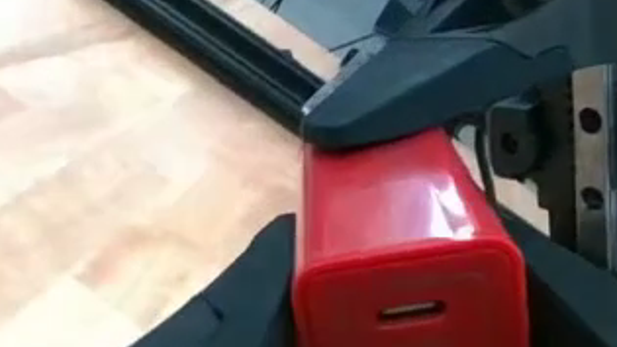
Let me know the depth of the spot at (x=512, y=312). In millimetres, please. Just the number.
77
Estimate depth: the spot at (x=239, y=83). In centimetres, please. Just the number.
50.8
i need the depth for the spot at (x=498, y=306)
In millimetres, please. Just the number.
77
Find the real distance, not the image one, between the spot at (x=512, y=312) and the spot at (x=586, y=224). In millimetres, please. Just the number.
86
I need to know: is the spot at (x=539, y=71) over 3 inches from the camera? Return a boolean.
true
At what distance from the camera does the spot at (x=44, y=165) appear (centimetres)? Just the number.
35.9
